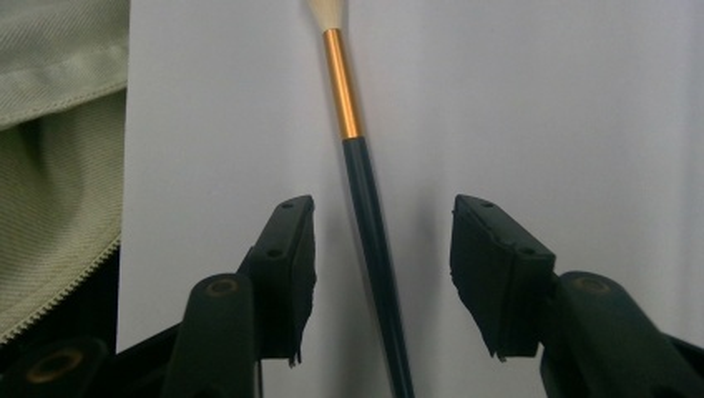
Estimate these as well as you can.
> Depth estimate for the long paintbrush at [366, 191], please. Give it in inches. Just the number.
4.7
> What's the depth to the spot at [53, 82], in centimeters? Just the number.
16.2
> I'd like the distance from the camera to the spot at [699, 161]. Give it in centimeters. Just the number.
11.3
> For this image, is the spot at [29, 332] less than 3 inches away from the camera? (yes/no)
No.
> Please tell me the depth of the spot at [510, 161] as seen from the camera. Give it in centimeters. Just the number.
11.8
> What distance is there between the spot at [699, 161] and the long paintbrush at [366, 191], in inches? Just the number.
4.2
